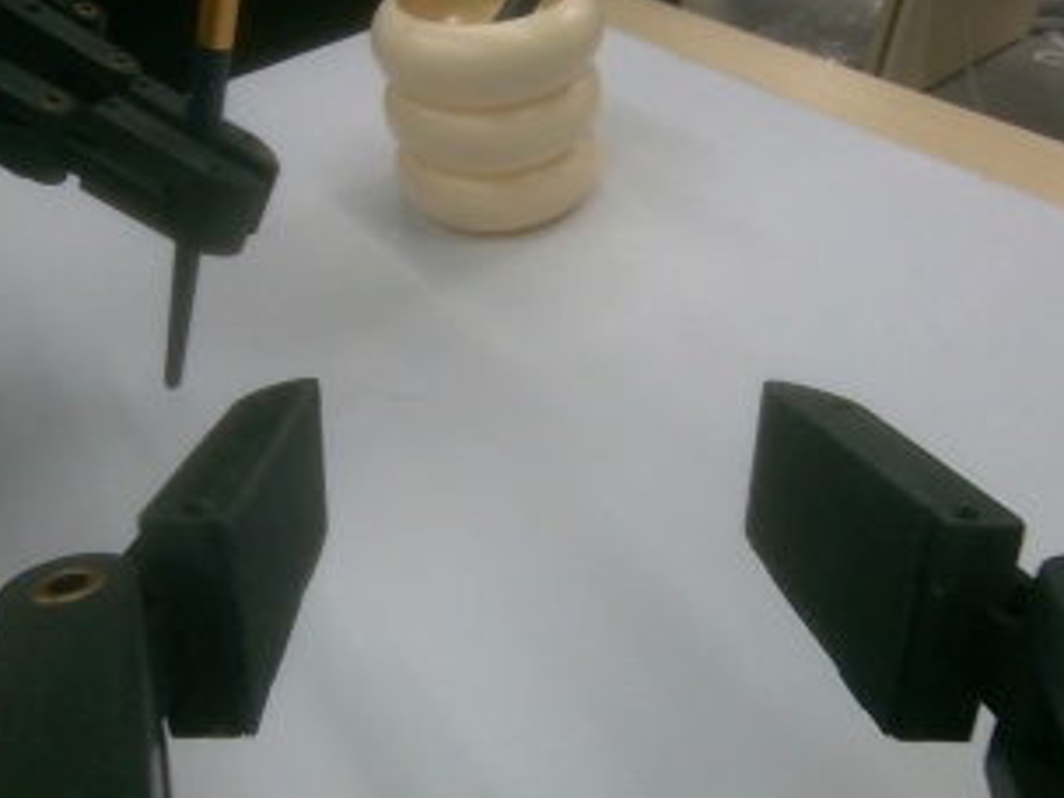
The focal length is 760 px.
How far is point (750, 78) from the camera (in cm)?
50.5
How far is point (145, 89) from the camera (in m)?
0.192
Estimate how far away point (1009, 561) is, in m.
0.068
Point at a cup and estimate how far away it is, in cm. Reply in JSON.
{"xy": [491, 82], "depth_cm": 31.3}
